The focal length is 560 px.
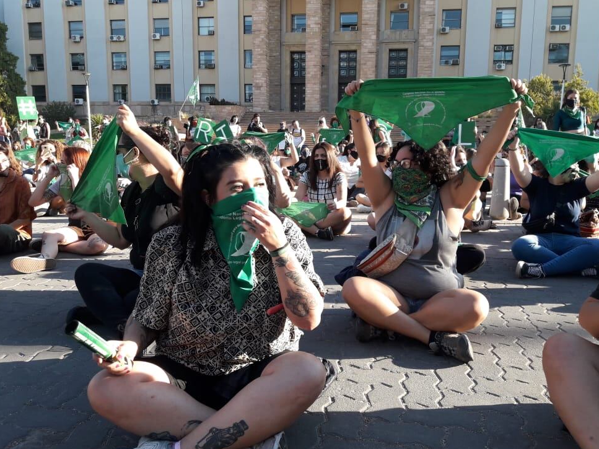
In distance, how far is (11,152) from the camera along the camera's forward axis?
6897 millimetres

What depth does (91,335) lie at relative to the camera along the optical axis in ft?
6.64

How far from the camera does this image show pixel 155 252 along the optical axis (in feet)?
8.33

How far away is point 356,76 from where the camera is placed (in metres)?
41.3

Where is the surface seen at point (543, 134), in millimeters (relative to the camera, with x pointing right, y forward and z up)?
(2524, 5774, 935)

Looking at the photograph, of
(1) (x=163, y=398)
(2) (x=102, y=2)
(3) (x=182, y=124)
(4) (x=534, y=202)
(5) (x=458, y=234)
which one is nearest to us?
(1) (x=163, y=398)

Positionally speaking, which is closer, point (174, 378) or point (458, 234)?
point (174, 378)

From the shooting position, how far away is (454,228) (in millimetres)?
3880

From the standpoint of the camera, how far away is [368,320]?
3.85 metres

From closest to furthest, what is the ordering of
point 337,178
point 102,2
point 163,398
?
1. point 163,398
2. point 337,178
3. point 102,2

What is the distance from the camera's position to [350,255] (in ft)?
24.1

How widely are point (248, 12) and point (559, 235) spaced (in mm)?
41530

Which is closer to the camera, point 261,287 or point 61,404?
point 261,287

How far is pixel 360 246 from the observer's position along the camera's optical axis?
797 cm

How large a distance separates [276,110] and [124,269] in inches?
1542

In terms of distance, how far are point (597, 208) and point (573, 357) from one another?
5.99m

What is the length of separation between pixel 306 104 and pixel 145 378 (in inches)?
1552

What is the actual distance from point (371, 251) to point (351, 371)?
0.91 meters

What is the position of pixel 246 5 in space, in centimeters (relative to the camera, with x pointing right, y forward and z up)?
(-407, 4364, 1693)

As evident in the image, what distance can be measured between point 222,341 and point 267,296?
11.3 inches

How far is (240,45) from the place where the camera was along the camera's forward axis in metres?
43.9

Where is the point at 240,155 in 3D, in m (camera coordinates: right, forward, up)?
(-0.27, 2.51, 0.31)

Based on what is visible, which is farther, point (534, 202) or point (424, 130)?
point (534, 202)
